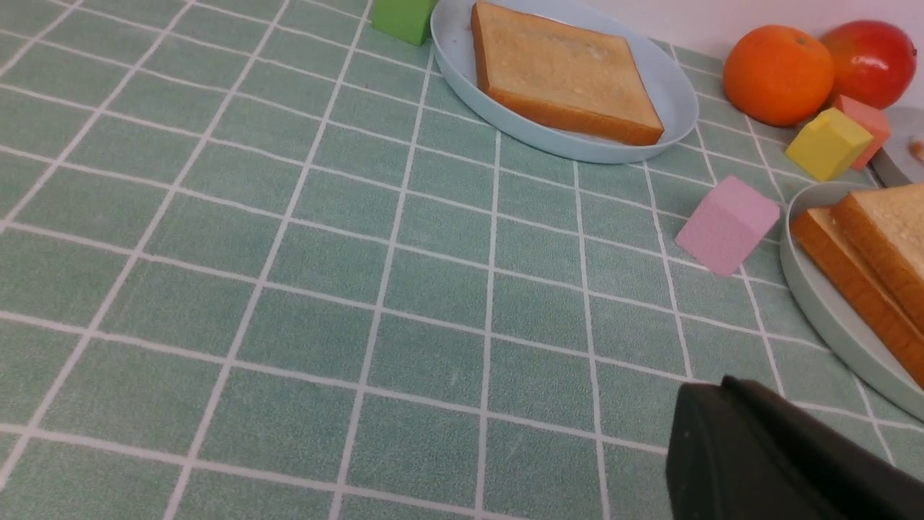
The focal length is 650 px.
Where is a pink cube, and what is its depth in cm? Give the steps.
Pixel: (736, 215)
Opposite edges: (700, 261), (755, 190)
Apparent span = √((755 − 700)² + (261 − 190)²) = 90 px
True span ≈ 4.6 cm
Depth = focal length × true span ÷ apparent span = 650 × 4.6 ÷ 90 = 33.2 cm
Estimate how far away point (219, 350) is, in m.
0.229
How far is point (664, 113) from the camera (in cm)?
43.6
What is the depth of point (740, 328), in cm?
31.9
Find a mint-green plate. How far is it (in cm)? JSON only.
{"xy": [839, 323], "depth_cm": 31.5}
